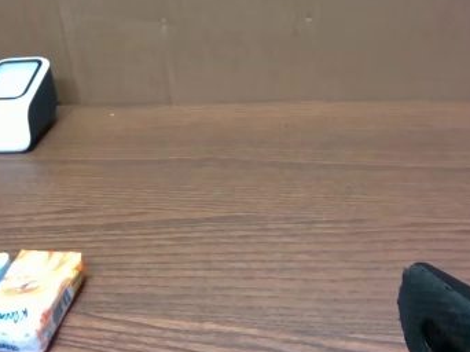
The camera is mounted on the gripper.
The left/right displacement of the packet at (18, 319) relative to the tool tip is 11.1 cm left.
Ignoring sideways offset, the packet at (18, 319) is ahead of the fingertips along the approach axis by 13.7 cm.
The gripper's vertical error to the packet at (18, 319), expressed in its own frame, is 16.7 cm down.
